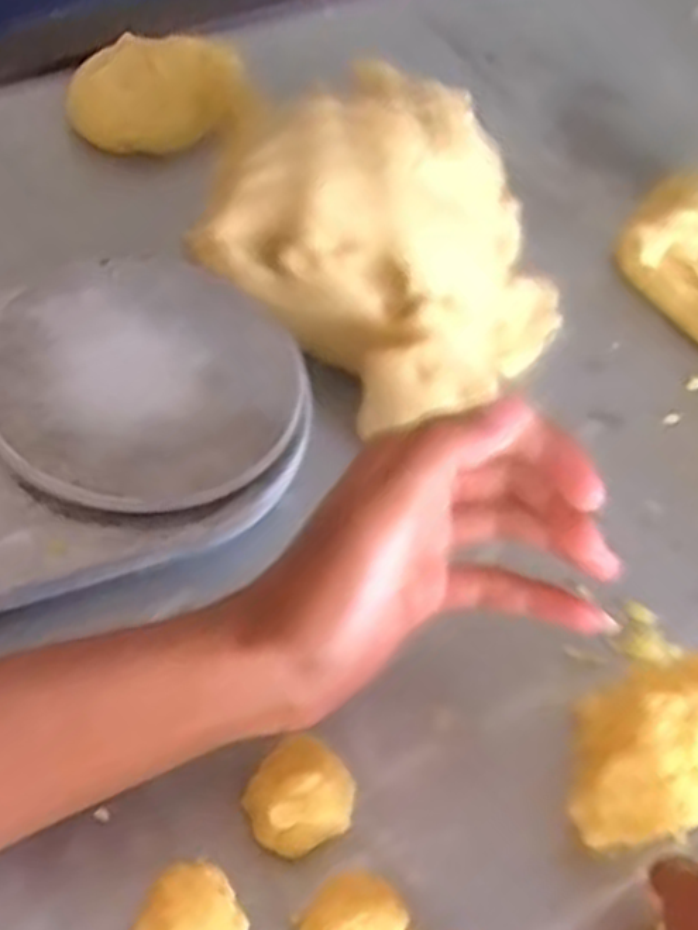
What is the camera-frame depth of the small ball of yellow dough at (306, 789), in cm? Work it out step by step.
Edge pixels: (299, 733), (299, 857)
Actual size parallel to the image plane: about 4.2 cm
Size in pixels = 857 - 733 = 124 px
Focal length: about 1070 px
Distance = focal length * actual size / size in pixels = 1070 * 4.2 / 124 = 36.2 cm
